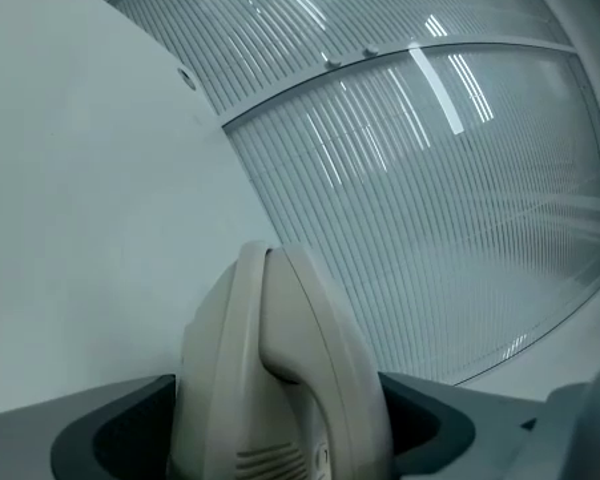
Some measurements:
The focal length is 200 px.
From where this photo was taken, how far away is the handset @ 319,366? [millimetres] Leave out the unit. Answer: 71
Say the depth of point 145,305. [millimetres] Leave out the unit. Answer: 96
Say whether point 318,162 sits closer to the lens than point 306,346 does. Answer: no
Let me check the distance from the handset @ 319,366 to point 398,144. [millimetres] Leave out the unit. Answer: 564
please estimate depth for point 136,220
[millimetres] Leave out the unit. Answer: 119
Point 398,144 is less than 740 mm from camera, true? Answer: yes
